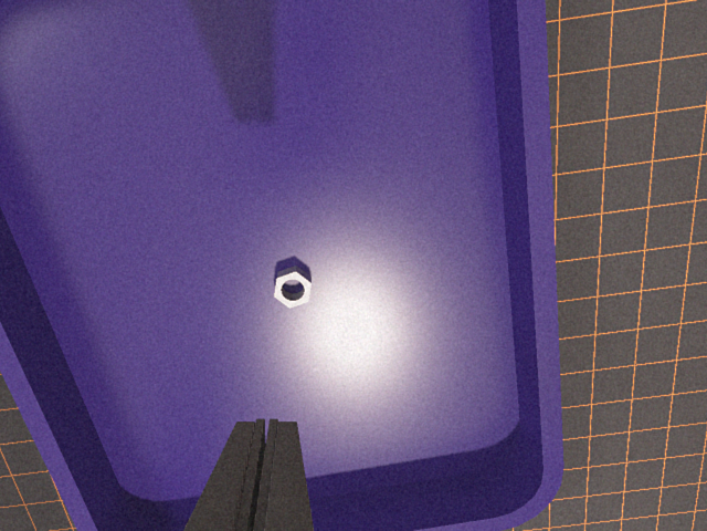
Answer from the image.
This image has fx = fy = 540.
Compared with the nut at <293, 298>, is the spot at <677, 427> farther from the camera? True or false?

True

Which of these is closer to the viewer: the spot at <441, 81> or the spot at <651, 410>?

spot at <441, 81>

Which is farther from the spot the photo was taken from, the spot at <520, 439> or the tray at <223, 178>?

spot at <520, 439>

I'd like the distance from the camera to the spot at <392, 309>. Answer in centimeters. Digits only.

21.3

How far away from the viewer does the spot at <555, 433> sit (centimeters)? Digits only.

20.8

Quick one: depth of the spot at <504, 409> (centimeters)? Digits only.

23.4

